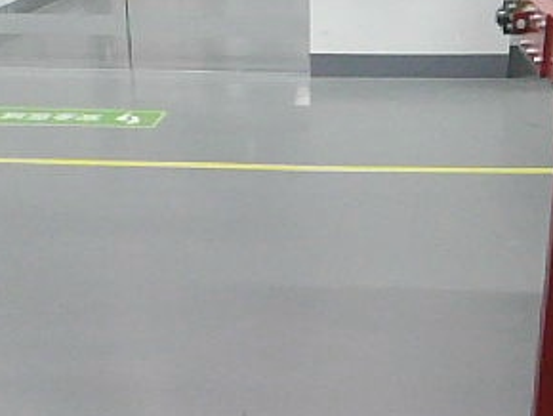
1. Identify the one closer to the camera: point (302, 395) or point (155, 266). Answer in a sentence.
For point (302, 395) versus point (155, 266), closer to the camera is point (302, 395).
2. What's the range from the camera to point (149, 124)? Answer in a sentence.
In camera coordinates, point (149, 124) has a depth of 3.77 meters.
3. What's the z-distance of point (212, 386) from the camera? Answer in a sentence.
Measured from the camera, point (212, 386) is 1.89 meters away.
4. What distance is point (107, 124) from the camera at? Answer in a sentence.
From the lens, point (107, 124) is about 3.79 meters away.
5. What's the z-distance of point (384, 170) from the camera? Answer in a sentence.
The depth at point (384, 170) is 3.17 meters.
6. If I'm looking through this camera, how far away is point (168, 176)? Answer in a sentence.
From where the picture was taken, point (168, 176) is about 3.16 meters away.
